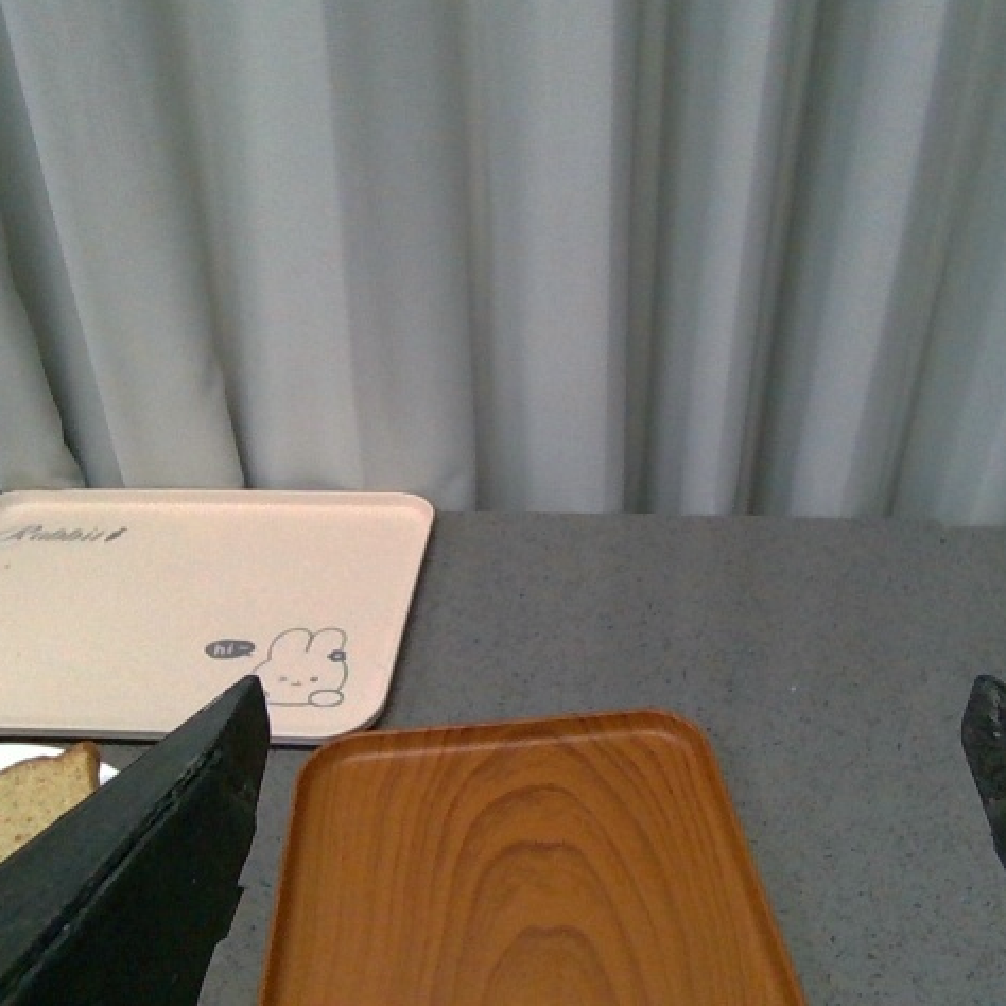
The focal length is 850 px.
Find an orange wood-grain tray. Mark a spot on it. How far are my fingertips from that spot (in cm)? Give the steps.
Where the fingertips would meet: pixel (595, 696), depth ≈ 10.0 cm
Orange wood-grain tray: pixel (559, 858), depth ≈ 40.0 cm
Forward = object depth - fingertip depth = 40.0 - 10.0 = 30.0 cm
Right of the fingertips ≈ 0.6 cm
Down from the fingertips ≈ 14.5 cm
Distance = sqrt(forward^2 + right^2 + down^2) = sqrt(30.0^2 + 0.6^2 + 14.5^2) = 33.3 cm
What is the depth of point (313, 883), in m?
0.391
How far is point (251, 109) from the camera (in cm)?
54.0
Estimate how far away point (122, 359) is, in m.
0.615
